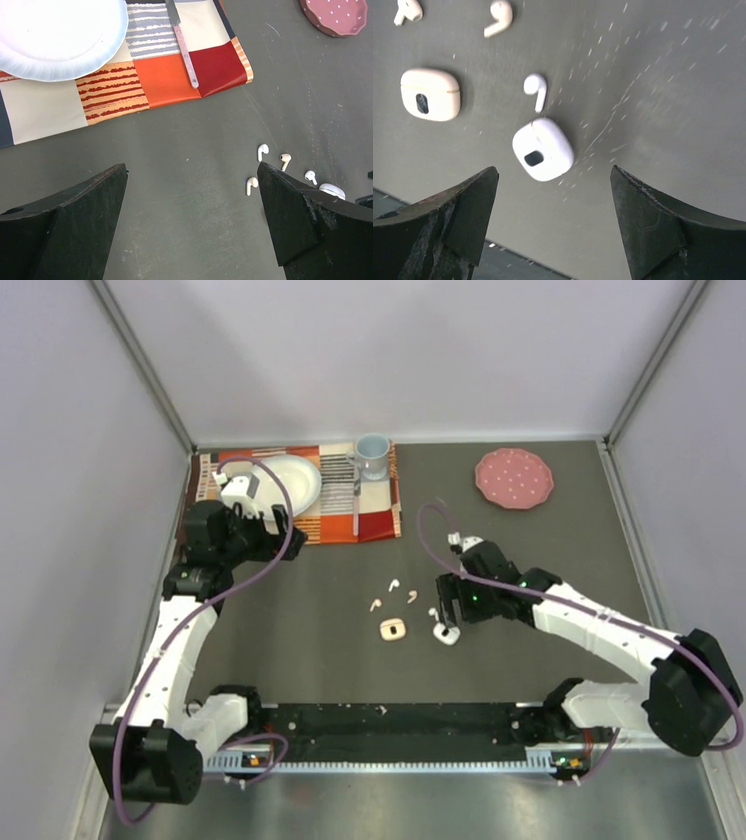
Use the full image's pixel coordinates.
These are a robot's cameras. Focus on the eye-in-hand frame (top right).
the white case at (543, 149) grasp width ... 47 mm
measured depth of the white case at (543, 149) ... 191 mm
